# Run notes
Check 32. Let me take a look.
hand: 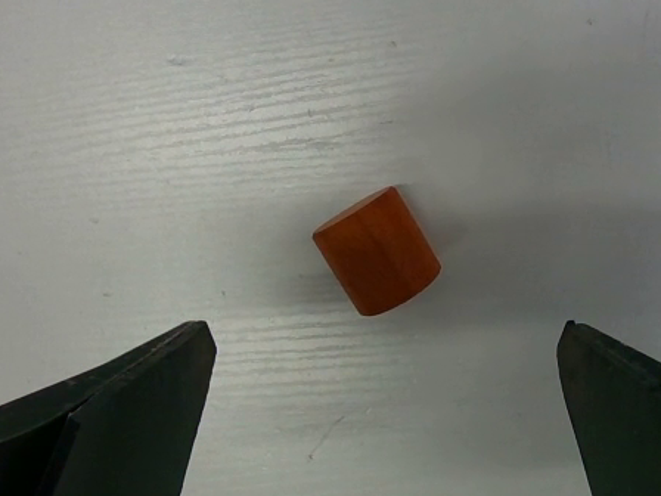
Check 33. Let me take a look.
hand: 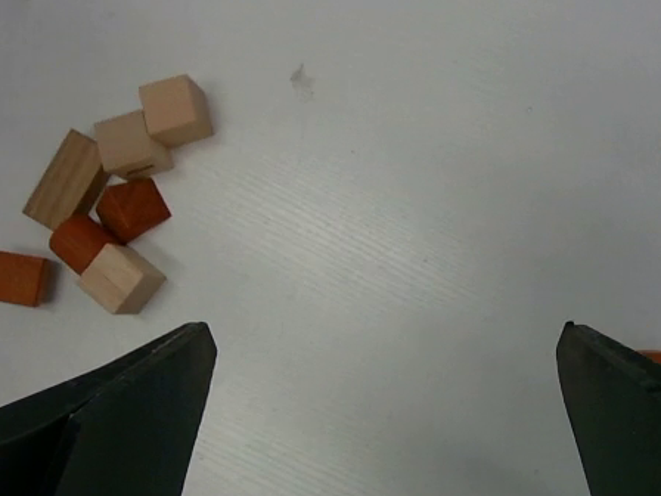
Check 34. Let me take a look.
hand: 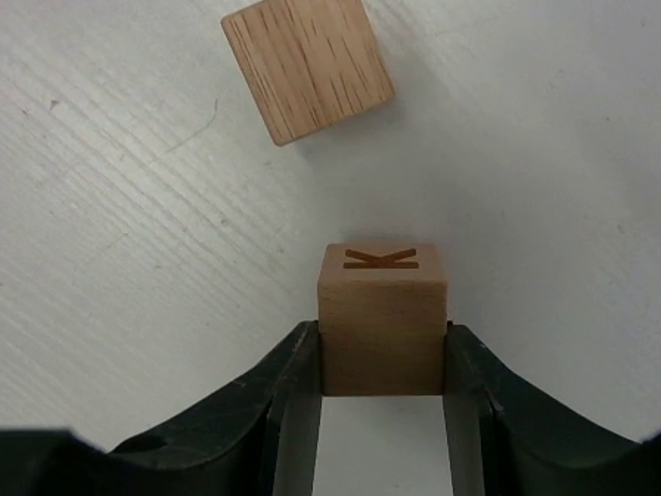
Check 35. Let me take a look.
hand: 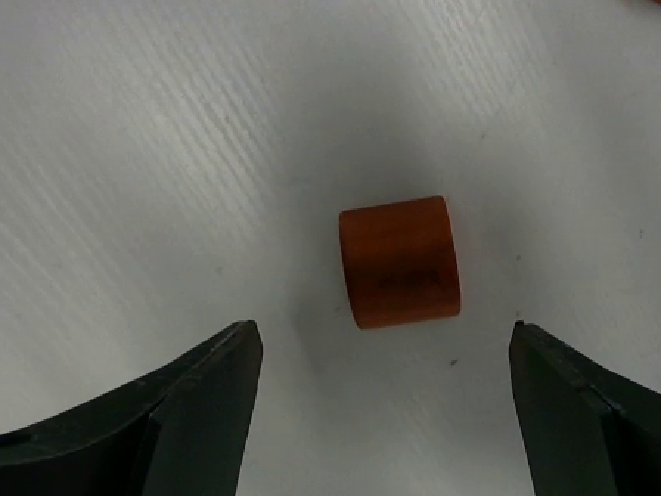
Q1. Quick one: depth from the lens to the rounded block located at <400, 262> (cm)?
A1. about 15.1 cm

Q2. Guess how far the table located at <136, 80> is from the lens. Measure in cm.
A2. about 15.6 cm

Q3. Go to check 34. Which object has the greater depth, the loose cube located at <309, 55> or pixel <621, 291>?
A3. pixel <621, 291>

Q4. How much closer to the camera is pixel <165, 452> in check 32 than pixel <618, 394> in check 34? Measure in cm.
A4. 5.5 cm

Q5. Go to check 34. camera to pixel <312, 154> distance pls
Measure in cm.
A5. about 16.1 cm

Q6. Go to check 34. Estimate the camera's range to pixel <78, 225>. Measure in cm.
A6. about 16.9 cm

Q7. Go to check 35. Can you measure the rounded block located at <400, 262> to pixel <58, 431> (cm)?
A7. about 9.1 cm

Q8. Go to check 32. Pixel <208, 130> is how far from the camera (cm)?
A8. about 19.0 cm

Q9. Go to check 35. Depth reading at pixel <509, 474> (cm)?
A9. about 18.9 cm

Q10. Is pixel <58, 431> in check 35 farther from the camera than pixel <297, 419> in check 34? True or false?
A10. false

